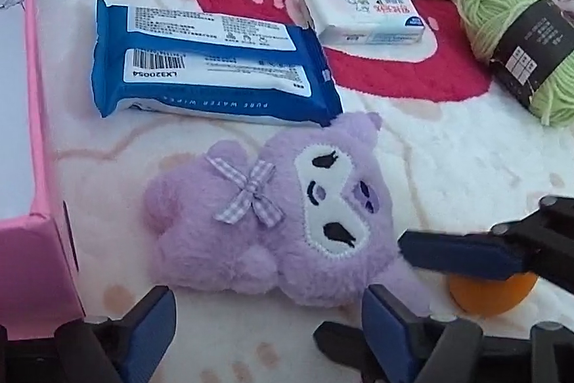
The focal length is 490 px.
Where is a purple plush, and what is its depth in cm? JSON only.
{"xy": [299, 219], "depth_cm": 18.1}
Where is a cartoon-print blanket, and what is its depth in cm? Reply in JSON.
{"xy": [466, 160], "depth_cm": 26.5}
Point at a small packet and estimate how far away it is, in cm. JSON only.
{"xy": [182, 62], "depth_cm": 22.6}
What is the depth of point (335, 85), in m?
0.272
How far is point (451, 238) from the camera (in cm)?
19.0
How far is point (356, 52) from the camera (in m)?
0.299
